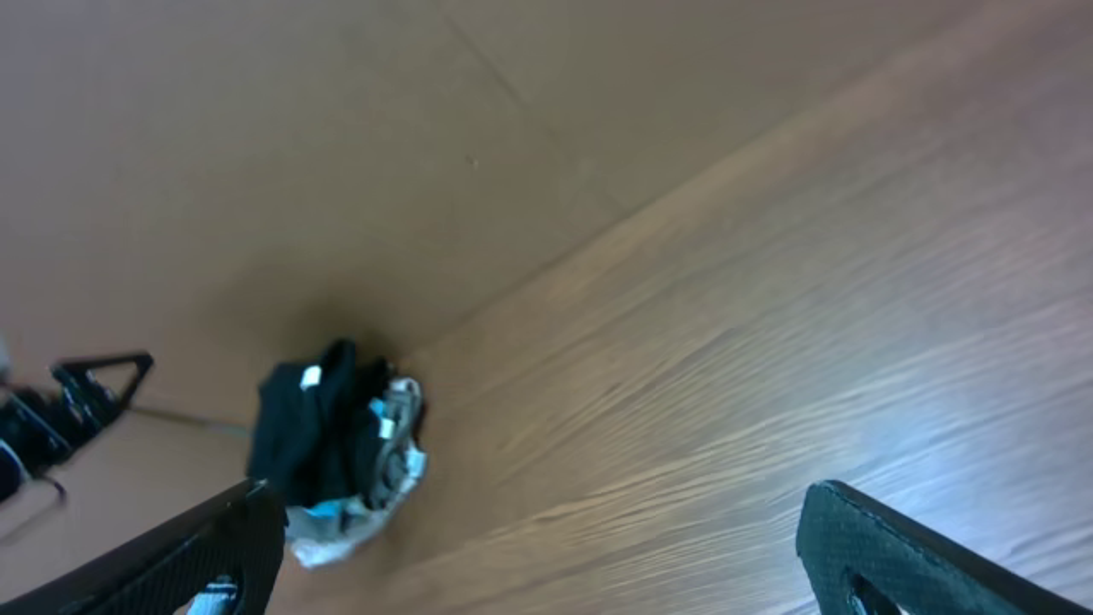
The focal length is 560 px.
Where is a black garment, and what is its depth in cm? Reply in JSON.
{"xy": [316, 443], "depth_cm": 79.8}
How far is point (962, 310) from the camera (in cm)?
51.4
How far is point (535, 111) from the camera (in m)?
0.670
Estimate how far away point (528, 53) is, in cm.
61.1
